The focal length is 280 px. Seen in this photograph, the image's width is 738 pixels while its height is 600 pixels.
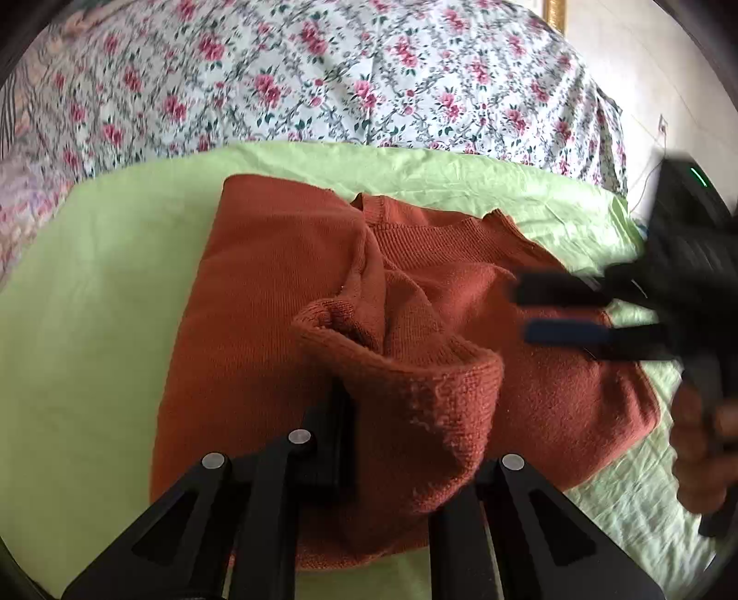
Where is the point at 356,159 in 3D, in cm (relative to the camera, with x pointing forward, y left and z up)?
(36.4, 1.0, 21.3)

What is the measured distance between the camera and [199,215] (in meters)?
0.27

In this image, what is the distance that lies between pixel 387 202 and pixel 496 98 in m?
0.37

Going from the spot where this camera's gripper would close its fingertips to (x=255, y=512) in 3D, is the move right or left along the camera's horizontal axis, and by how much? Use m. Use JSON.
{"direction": "left", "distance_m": 0.025}

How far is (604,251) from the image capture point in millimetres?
326

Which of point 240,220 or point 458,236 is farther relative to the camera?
point 458,236

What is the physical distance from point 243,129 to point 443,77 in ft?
1.10

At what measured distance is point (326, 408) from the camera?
93 mm

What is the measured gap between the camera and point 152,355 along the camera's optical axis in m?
0.17

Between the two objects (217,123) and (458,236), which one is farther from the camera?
(217,123)

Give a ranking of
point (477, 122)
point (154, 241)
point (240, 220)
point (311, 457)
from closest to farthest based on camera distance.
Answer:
point (311, 457), point (240, 220), point (154, 241), point (477, 122)

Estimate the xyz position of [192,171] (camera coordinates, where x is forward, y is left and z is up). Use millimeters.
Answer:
(313, 241, 194)

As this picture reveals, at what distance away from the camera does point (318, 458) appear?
0.07 m

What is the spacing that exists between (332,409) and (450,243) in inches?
8.42

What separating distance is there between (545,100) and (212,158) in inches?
25.00

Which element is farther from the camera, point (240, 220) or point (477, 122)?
point (477, 122)

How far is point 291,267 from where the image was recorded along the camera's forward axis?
16.4cm

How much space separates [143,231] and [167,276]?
0.10m

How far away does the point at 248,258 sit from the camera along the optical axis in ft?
0.55

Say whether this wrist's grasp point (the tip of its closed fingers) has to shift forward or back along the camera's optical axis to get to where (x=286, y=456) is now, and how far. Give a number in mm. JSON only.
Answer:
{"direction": "back", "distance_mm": 60}

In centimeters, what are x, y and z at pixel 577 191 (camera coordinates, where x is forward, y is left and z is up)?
(44.3, -45.5, 25.3)

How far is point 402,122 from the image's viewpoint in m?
0.38

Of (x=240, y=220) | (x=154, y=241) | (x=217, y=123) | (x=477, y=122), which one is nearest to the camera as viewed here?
(x=240, y=220)

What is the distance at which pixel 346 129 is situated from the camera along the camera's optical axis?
0.38 meters

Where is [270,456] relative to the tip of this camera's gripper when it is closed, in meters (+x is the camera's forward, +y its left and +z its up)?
(-0.060, 0.026, -0.007)

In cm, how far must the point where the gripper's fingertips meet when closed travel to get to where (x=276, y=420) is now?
4.3

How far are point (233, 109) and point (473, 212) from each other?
38.1 cm
